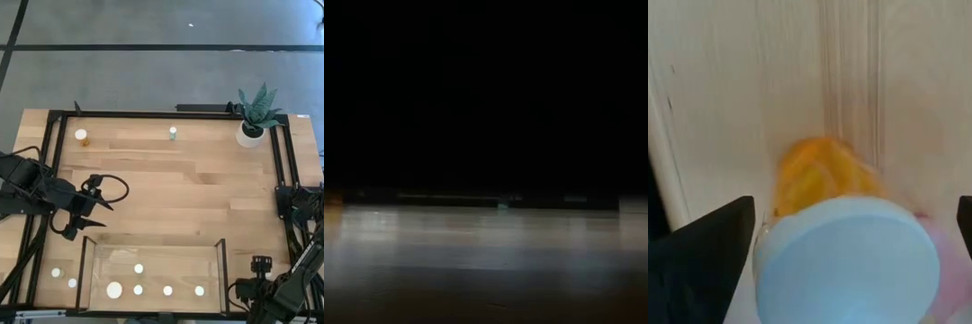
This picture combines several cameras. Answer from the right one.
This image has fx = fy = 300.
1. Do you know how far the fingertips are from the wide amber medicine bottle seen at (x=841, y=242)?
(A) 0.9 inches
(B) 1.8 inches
B
